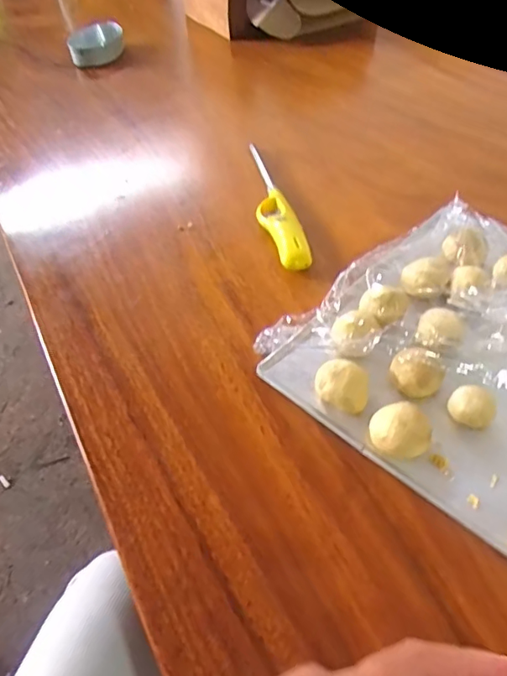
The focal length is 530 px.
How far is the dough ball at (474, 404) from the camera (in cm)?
42.7
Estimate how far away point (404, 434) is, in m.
0.402
